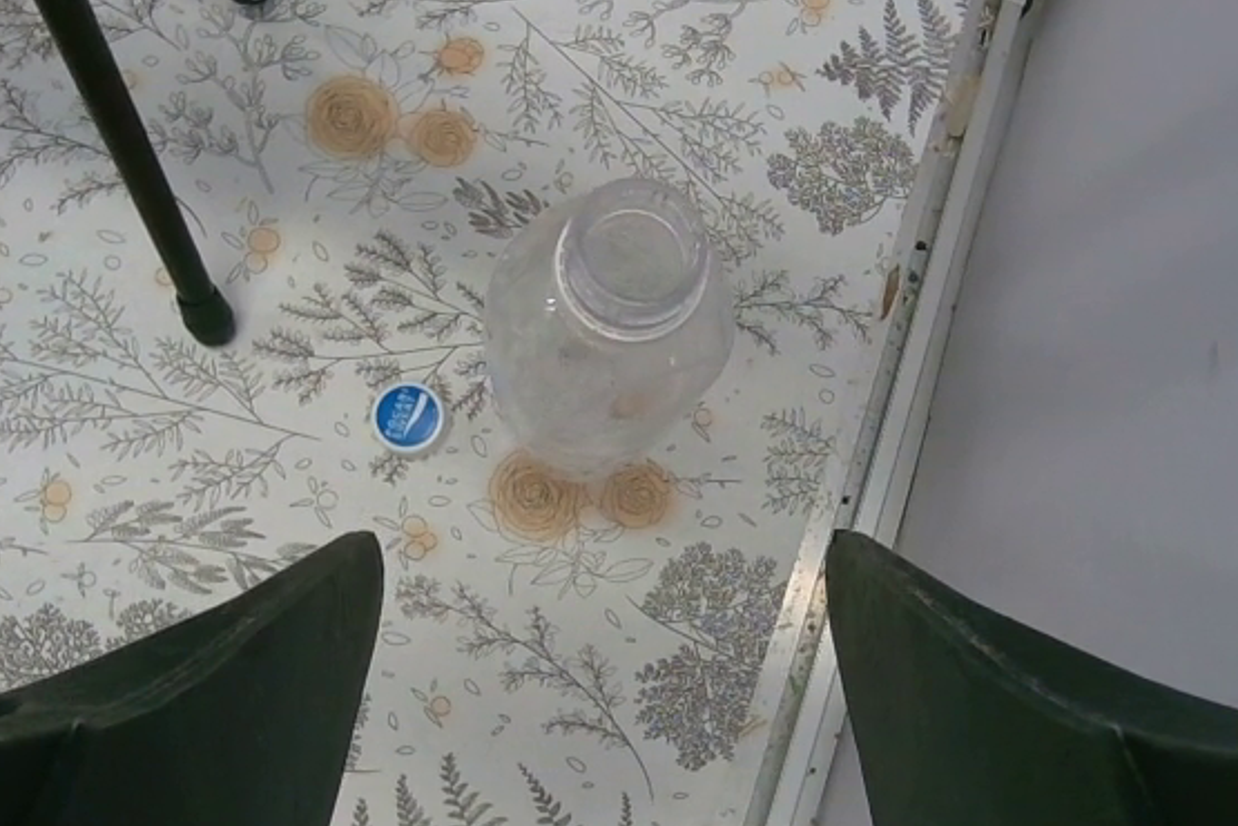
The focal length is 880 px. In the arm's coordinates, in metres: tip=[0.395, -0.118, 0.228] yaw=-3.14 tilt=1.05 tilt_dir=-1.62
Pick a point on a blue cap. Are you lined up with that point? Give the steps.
Blue cap: pixel (404, 416)
Going straight down, the gripper lands at: (562, 574)
Gap right in the picture ≈ -0.064 m
Gap up in the picture ≈ 0.061 m
Picture right, in the arm's axes = (cos(yaw), sin(yaw)) = (cos(-3.14), sin(-3.14)) = (-1.000, -0.002)
Picture up, in the arm's axes = (-sin(yaw), cos(yaw)) = (0.002, -1.000)
Move = gap right * picture right + gap up * picture up = -0.064 * (-1.000, -0.002) + 0.061 * (0.002, -1.000) = (0.064, -0.061) m
Goal = tip + move = (0.395, -0.118) + (0.064, -0.061) = (0.459, -0.179) m
Length of the move = sqrt(0.064^2 + (-0.061)^2) = 0.088 m
Lined up (within 0.02 m)? 0.088 >= 0.02, so no
